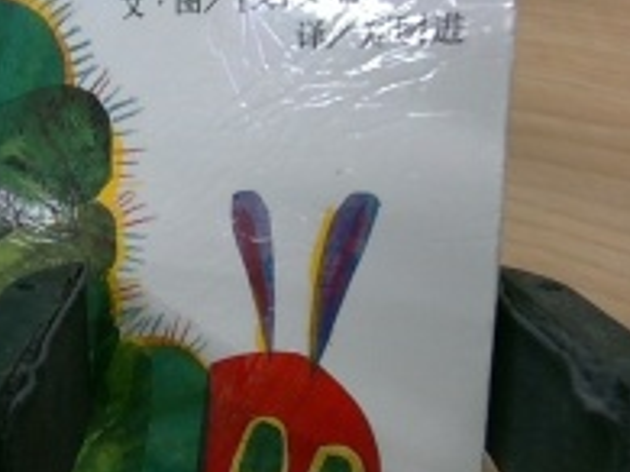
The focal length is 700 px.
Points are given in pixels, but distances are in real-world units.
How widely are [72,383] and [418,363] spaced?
0.040m

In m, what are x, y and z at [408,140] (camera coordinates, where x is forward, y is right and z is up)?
(0.081, 0.010, 0.011)

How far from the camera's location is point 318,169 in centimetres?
8.3

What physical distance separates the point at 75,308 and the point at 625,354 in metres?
0.059

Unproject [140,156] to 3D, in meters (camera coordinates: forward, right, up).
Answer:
(0.088, -0.022, 0.010)

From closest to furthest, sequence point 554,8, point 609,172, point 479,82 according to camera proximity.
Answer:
point 479,82, point 609,172, point 554,8

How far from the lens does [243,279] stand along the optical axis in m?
0.085

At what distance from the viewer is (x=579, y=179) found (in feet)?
0.544

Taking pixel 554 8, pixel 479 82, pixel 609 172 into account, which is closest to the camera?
pixel 479 82

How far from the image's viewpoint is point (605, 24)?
193 mm

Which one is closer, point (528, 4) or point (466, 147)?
point (466, 147)

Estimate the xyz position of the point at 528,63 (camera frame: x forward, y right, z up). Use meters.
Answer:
(0.190, 0.053, 0.044)

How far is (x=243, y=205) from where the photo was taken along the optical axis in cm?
8.5

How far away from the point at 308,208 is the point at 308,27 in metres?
0.021

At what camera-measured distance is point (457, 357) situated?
8.2 centimetres

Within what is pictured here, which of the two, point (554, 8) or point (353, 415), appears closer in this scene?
point (353, 415)

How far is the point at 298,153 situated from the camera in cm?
8.3

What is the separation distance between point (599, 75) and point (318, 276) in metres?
0.128

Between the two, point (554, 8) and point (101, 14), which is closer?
point (101, 14)

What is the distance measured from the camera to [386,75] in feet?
0.267

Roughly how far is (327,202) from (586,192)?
0.099 meters

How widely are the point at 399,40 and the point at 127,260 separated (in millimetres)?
42

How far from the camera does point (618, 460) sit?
0.216 ft
